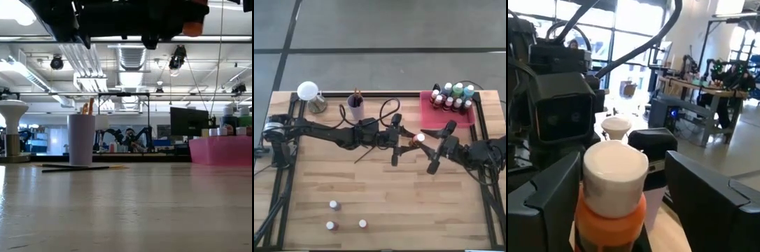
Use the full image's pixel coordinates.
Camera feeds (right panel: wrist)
I want to know how far the white cap near [614, 178] is from the camera. Round it.
About 8cm.
